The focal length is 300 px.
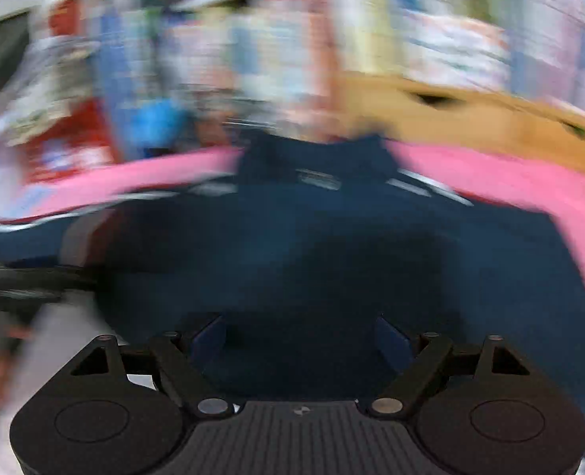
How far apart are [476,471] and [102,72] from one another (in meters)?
0.567

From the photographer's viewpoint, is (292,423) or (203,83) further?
(203,83)

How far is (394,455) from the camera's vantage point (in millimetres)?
39

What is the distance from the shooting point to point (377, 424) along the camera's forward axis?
0.048 m

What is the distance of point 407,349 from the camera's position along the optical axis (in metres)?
0.098

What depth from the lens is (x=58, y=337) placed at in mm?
158

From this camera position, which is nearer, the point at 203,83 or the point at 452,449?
the point at 452,449

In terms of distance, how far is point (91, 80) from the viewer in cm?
35.9

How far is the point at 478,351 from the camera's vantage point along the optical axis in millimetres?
76

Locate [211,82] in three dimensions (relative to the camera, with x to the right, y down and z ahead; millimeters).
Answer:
(-123, -234, 393)

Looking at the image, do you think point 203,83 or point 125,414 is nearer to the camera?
point 125,414

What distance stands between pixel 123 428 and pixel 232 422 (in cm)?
2.3

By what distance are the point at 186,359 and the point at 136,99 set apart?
0.464 metres

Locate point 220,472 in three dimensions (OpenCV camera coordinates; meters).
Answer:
(-0.012, 0.038, 0.036)

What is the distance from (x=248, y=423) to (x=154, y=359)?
4.2cm

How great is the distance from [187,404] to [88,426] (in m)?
0.024

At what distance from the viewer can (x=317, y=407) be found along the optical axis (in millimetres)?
55

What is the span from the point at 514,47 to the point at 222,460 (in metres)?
0.526

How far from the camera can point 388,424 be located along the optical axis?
48 millimetres

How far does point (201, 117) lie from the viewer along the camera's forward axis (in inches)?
16.50

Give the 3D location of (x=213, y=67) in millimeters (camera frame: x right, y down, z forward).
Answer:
(-120, -254, 382)
